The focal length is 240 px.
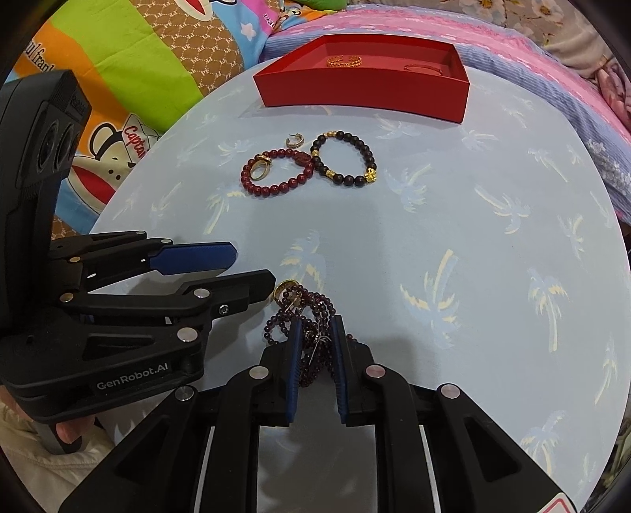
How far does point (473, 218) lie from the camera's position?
14.2 centimetres

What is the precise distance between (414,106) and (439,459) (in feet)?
0.885

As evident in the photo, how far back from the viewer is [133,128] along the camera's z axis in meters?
0.299

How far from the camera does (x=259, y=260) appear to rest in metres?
0.160

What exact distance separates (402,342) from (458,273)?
0.054 metres

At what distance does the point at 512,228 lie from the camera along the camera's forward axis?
0.432 feet

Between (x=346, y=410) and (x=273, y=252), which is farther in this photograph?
(x=273, y=252)

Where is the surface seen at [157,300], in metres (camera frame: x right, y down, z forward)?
(-0.060, 0.013, 0.077)

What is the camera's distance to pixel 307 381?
4.64 inches

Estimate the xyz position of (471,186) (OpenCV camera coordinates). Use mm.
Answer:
(118, -60, 153)

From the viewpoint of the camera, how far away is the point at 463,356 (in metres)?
0.108

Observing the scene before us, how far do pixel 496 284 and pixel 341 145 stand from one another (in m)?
0.166

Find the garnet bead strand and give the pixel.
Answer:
[311, 315]

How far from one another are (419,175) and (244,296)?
150 mm

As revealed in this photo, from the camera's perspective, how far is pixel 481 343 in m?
0.108

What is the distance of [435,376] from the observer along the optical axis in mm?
107

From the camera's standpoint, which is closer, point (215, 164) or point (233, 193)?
point (233, 193)

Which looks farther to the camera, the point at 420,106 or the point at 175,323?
the point at 420,106
